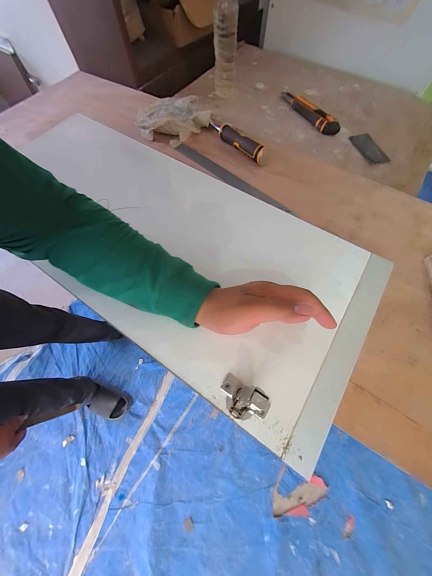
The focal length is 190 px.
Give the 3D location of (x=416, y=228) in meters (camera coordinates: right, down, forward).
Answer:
(0.372, -0.111, 0.355)

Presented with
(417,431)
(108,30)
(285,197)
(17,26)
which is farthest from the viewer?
(17,26)

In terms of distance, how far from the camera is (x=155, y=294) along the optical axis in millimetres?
231

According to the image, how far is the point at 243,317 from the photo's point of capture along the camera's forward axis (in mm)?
191

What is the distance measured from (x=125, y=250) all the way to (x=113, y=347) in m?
0.956

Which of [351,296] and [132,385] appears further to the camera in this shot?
[132,385]

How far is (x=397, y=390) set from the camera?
0.262 m

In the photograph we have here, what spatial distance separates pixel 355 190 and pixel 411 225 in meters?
0.121

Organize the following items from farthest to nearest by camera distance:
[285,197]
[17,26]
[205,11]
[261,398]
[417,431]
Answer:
1. [17,26]
2. [205,11]
3. [285,197]
4. [417,431]
5. [261,398]

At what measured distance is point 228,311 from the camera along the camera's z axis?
0.198 m

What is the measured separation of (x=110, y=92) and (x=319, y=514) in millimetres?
1665

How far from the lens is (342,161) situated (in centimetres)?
43.9

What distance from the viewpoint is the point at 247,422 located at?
0.227 meters

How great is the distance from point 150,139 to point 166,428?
3.589ft

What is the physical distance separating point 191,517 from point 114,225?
1.129 meters

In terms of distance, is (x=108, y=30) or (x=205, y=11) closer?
(x=108, y=30)

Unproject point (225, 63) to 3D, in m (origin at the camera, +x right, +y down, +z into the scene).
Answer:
(0.024, -0.596, 0.508)

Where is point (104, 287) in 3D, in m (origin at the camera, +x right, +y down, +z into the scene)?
(-0.146, 0.000, 0.250)

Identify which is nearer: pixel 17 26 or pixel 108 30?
pixel 108 30

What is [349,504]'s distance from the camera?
2.581 ft

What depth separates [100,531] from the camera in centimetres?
74.8

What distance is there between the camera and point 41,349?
1005 mm

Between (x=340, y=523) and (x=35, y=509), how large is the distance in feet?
4.007
